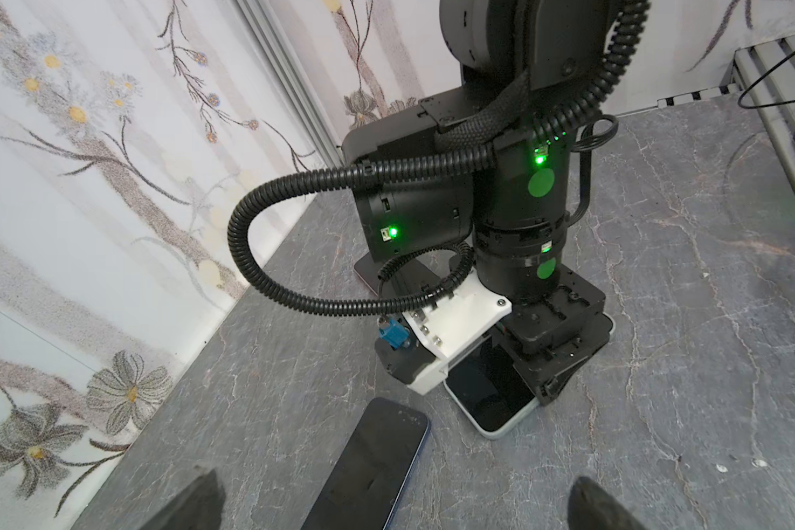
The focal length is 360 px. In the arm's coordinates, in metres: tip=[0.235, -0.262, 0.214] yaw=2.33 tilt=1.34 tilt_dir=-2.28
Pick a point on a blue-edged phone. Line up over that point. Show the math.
Blue-edged phone: at (363, 500)
Spot straight below the gripper: below the picture
Error right in the picture ≈ -0.113 m
Error up in the picture ≈ 0.078 m
Picture right, in the arm's axes = (cos(yaw), sin(yaw)) = (cos(2.33), sin(2.33)) = (-0.688, 0.725)
Picture up, in the arm's axes = (-sin(yaw), cos(yaw)) = (-0.725, -0.688)
Move = error right × picture right + error up × picture up = -0.113 × (-0.688, 0.725) + 0.078 × (-0.725, -0.688) = (0.021, -0.136) m
Target = tip + move = (0.235, -0.262) + (0.021, -0.136) = (0.256, -0.398) m
Distance to move = √(0.021² + (-0.136)²) = 0.138 m
Already lined up (within 0.02 m)? 0.138 ≥ 0.02, so no
